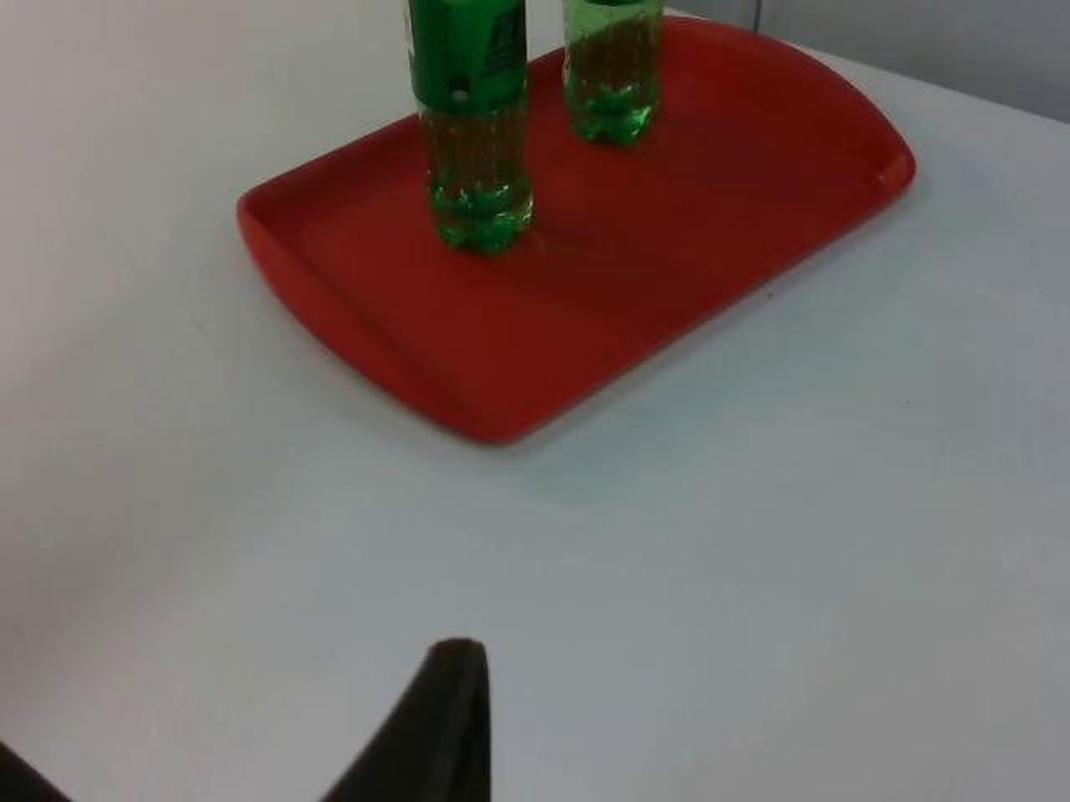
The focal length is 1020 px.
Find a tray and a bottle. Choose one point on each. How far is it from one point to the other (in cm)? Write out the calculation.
Tray: at (763, 159), depth ≈ 64.9 cm
Bottle: at (465, 42), depth ≈ 49.6 cm
Gap in the image plane ≈ 17.9 cm
Depth gap = 64.9 - 49.6 = 15.3 cm
Total distance = sqrt(gap in the image plane^2 + depth gap^2) = sqrt(17.9^2 + 15.3^2) = 23.5 cm
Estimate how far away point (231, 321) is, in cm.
57.2
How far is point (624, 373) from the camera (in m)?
0.533
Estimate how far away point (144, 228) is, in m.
0.628
